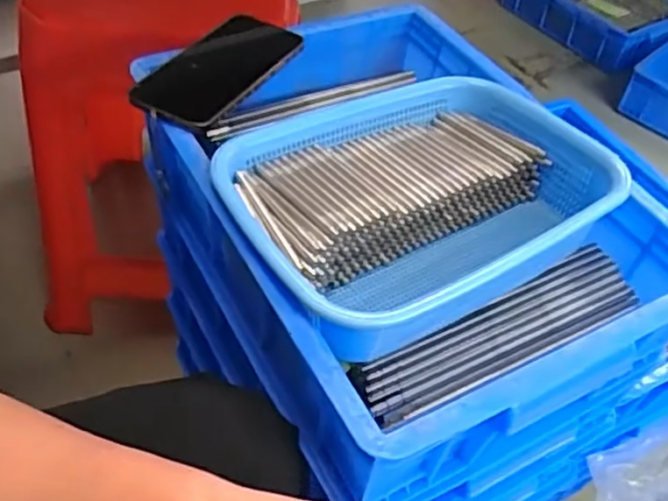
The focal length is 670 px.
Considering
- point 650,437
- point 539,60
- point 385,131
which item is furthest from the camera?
point 539,60

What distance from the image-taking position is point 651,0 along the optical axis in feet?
6.00

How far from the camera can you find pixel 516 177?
0.56m

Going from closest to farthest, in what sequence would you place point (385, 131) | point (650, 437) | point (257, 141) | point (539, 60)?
point (257, 141)
point (385, 131)
point (650, 437)
point (539, 60)

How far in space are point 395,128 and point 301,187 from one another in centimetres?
12.6

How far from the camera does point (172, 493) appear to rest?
0.31 m

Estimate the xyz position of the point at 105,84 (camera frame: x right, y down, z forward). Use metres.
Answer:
(-0.246, -0.179, 0.718)

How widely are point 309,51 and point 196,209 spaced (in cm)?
21.2

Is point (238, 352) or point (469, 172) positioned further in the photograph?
point (238, 352)

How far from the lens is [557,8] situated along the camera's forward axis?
66.51 inches

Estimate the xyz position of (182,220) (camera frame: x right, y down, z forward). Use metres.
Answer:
(-0.129, -0.026, 0.568)

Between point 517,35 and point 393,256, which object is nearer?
point 393,256

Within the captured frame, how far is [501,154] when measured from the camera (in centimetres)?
56.1

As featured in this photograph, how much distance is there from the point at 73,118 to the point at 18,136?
2.662ft

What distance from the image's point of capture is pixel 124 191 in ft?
4.17

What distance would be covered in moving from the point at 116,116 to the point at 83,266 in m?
0.37

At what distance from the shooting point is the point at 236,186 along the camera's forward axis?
1.571ft

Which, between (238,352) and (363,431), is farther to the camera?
(238,352)

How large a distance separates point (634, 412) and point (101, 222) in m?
1.02

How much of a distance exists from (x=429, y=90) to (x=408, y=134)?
0.158 ft

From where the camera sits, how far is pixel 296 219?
473mm

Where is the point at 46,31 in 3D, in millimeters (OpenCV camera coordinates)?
(-293, -224, 679)

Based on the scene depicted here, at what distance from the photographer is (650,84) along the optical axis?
146.1 cm
